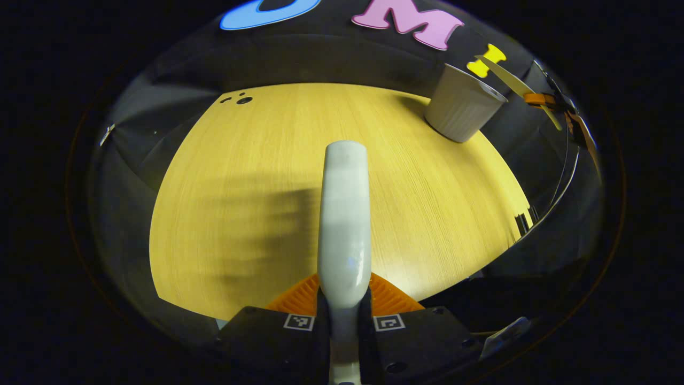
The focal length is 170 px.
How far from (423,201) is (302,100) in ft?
1.514

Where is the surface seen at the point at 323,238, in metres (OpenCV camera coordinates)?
(-0.013, 0.034, 0.115)

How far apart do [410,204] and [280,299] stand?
26.4cm

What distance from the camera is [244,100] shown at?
42.1cm

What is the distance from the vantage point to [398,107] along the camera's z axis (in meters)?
0.488

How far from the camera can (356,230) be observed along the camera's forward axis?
0.116 meters

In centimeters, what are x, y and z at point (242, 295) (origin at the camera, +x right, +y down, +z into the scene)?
(-13.8, 15.8, 17.0)

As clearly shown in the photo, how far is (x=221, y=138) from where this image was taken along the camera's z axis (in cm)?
31.5

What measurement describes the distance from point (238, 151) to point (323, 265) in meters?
0.323

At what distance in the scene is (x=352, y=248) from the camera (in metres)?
0.109

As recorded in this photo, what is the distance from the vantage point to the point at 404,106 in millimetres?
505

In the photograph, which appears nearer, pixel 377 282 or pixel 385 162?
pixel 377 282

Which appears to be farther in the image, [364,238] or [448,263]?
[448,263]

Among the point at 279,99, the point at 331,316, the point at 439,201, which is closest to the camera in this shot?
the point at 331,316

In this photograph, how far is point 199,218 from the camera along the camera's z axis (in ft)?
0.704

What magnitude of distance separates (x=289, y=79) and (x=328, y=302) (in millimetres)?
715

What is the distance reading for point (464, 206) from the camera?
304 millimetres

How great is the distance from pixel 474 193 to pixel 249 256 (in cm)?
48.5

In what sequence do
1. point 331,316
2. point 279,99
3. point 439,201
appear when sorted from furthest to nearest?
point 279,99
point 439,201
point 331,316

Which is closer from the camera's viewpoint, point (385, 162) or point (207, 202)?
point (207, 202)

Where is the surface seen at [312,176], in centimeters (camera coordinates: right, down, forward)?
(-5.1, -3.8, 29.4)

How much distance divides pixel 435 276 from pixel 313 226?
0.220 meters

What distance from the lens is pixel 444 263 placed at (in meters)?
0.233
